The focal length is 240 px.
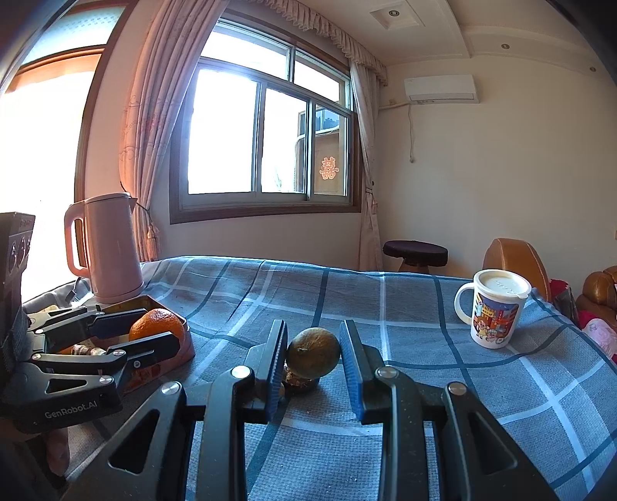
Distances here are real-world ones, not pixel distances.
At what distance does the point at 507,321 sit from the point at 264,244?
1493 mm

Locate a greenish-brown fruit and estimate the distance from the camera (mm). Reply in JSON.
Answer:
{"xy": [313, 351], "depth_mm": 108}

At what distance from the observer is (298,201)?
182.5 centimetres

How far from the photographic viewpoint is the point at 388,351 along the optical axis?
11.06 inches

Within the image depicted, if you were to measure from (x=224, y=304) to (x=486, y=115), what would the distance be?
8.637 feet

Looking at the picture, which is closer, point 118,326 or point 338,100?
point 118,326

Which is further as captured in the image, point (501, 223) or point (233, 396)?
point (501, 223)

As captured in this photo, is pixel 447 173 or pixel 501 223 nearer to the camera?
pixel 501 223

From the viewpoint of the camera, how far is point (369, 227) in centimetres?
235.6

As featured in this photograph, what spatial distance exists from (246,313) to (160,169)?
106.0 centimetres

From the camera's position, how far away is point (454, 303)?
330mm

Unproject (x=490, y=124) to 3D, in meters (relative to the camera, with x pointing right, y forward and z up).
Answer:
(1.724, 1.471, 1.361)

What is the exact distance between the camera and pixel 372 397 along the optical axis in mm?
67

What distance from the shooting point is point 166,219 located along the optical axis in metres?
1.053

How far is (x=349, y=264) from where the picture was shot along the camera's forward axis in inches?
94.72

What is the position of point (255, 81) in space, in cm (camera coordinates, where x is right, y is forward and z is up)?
(-39.5, 127.1, 131.2)

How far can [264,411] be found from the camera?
0.062m

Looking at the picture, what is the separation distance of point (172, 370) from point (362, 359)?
25.1 cm
